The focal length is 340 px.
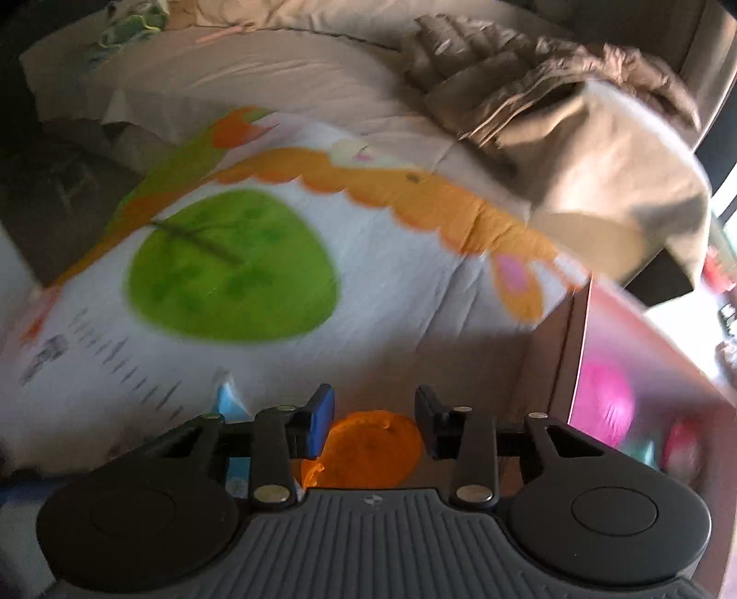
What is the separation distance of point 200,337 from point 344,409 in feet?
0.311

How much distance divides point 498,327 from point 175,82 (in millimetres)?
871

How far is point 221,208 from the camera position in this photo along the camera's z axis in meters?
0.243

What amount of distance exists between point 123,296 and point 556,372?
10.49 inches

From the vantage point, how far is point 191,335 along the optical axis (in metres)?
0.184

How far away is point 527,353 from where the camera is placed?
211mm

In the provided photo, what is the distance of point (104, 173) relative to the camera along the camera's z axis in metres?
0.849

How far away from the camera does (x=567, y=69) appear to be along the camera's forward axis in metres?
0.341

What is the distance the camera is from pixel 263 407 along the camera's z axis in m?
0.171

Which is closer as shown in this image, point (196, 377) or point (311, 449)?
point (311, 449)

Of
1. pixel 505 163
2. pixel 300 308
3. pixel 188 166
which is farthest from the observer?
pixel 505 163

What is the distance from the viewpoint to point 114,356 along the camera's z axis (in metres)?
0.165

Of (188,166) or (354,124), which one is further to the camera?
(354,124)

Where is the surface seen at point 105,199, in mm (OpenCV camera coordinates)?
(-864, -366, 817)

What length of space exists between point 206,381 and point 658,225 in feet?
1.856

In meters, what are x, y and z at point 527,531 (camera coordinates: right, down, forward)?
(0.026, 0.037, 0.045)

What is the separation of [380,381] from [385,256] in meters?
0.092

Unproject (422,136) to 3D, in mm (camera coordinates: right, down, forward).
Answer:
(80, -282, 498)

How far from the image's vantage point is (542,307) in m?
0.237

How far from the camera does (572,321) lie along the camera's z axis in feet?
0.538

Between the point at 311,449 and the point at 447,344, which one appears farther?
the point at 447,344

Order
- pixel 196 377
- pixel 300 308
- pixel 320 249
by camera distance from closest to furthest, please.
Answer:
pixel 196 377, pixel 300 308, pixel 320 249

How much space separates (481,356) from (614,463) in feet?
0.507
